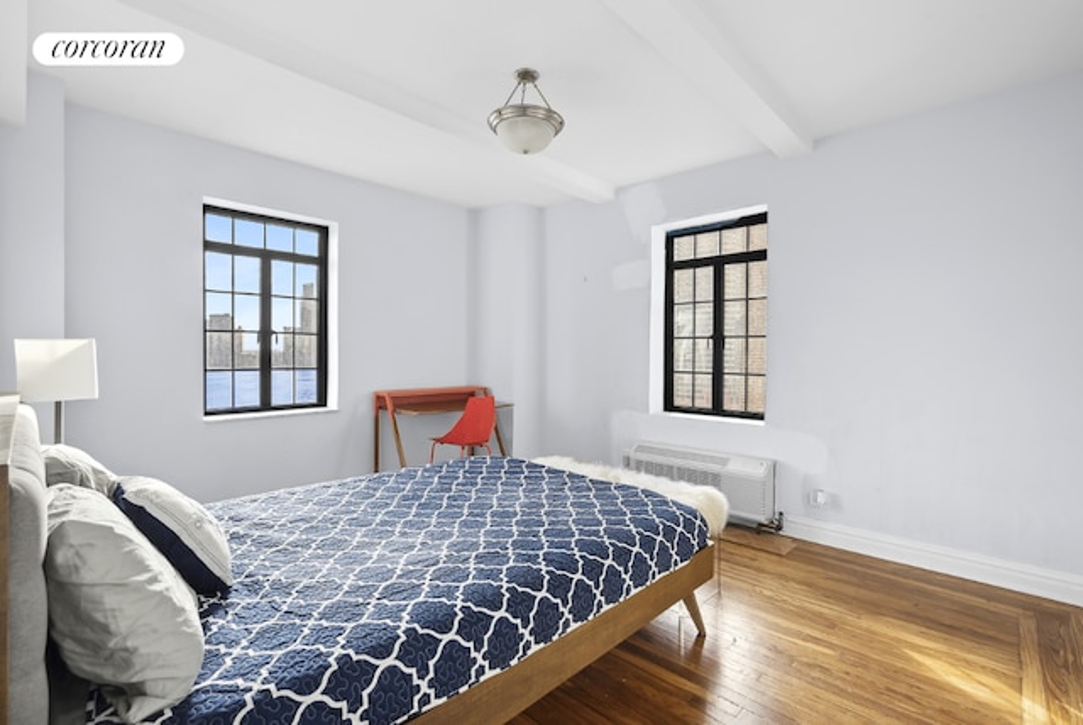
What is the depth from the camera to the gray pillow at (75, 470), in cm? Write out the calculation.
Edges: (44, 463), (118, 477)
Physical span across the view ≈ 22.0 cm
Span in pixels = sqrt((118 - 44)^2 + (477 - 463)^2) = 75 px
Focal length ≈ 560 px
Distance from the camera = focal length * physical span / span in pixels = 560 * 22.0 / 75 = 164.3 cm
